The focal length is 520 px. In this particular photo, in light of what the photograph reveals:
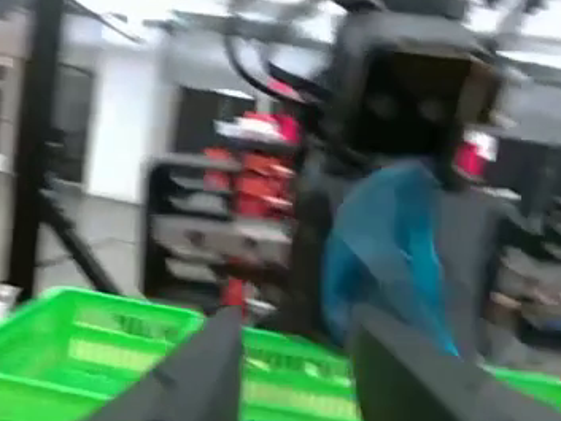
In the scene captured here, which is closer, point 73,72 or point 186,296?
point 186,296

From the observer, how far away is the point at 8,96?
4.847m

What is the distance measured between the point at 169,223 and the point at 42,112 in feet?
1.660

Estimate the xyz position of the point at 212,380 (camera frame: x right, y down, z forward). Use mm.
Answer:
(-9, 23, 69)

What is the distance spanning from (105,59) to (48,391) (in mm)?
5375

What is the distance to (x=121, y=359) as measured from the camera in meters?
0.374

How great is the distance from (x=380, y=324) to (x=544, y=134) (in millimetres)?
5112

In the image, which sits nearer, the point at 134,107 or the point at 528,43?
the point at 528,43

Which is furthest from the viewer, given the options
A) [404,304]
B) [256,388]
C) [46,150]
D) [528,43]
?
[528,43]

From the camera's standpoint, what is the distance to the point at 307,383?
35.7 centimetres

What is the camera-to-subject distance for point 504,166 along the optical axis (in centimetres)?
447.1

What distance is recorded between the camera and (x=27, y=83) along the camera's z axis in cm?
60.6

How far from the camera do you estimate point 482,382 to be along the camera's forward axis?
71 millimetres

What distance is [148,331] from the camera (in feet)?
1.233

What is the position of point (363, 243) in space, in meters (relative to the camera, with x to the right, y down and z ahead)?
(0.025, 0.010, 0.157)

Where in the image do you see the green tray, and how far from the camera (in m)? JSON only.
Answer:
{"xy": [115, 364], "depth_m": 0.373}

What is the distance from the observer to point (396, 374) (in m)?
0.079

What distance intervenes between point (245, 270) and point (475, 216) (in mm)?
84
